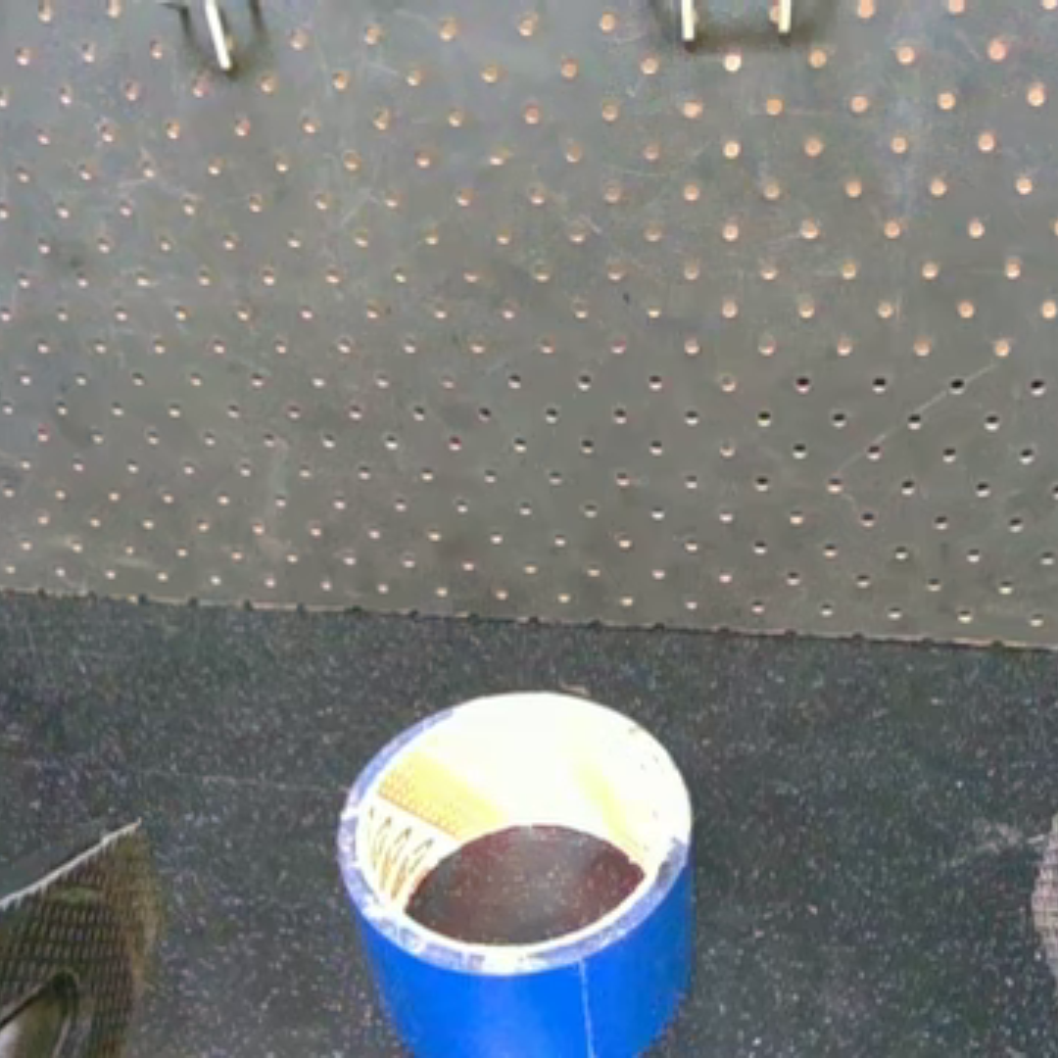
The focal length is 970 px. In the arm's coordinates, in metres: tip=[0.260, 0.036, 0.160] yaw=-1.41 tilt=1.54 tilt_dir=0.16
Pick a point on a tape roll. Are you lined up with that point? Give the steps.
Tape roll: at (521, 762)
Spot straight below the gripper: below the image
Error right in the image ≈ -0.033 m
Error up in the image ≈ 0.147 m
Image right, in the arm's axes = (cos(yaw), sin(yaw)) = (cos(-1.41), sin(-1.41)) = (0.160, -0.987)
Image up, in the arm's axes = (-sin(yaw), cos(yaw)) = (0.987, 0.160)
Move = error right × image right + error up × image up = -0.033 × (0.160, -0.987) + 0.147 × (0.987, 0.160) = (0.140, 0.056) m
Target = tip + move = (0.260, 0.036) + (0.140, 0.056) = (0.400, 0.092) m
Distance to move = √(0.140² + 0.056²) = 0.151 m
Lined up (within 0.02 m)? 0.151 ≥ 0.02, so no
